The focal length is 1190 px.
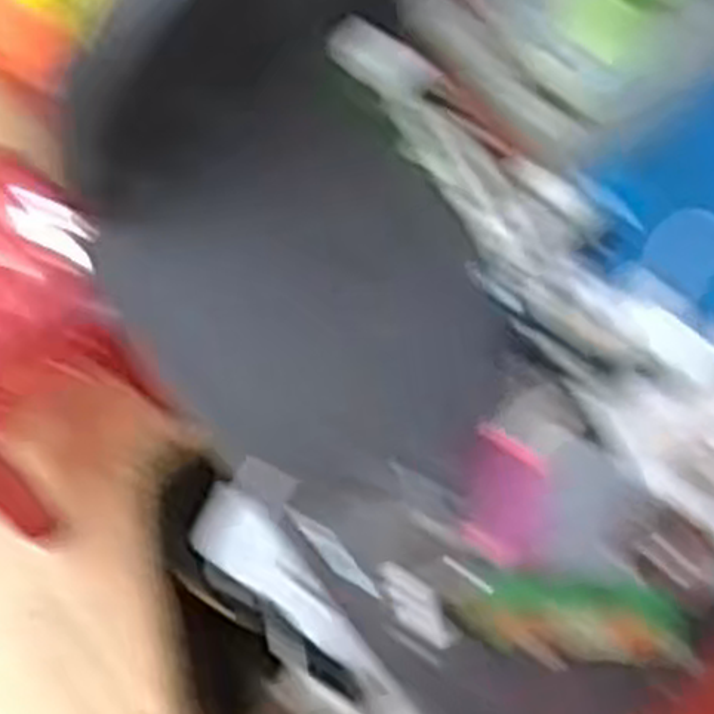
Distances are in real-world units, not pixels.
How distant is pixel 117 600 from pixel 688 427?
91.9cm

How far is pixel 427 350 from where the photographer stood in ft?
2.335

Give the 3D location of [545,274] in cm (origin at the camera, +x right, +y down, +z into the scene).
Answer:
(10.5, -4.6, 65.8)

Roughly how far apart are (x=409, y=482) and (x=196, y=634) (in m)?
0.601

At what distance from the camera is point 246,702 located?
3.987 ft

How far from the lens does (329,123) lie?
2.351 ft

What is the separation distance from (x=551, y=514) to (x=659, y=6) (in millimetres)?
276

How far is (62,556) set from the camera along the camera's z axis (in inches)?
54.60

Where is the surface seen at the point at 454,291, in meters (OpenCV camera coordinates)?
(0.058, -0.040, 0.711)

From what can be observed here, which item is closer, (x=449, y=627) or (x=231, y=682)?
(x=449, y=627)

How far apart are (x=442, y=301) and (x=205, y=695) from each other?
2.168ft

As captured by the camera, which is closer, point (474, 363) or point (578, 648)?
point (578, 648)

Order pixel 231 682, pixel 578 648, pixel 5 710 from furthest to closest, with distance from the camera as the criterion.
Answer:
pixel 5 710 > pixel 231 682 > pixel 578 648

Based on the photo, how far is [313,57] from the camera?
2.330 ft

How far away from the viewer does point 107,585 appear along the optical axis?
1.390 meters

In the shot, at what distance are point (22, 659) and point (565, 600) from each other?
952 millimetres

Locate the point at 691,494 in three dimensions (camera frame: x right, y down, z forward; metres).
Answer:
(0.172, 0.070, 0.616)

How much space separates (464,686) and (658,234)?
0.265 m

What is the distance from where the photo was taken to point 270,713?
1.209m

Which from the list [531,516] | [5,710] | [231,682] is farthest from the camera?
[5,710]

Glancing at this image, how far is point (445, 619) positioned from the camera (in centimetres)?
63.6

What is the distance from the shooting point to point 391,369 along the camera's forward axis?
714mm
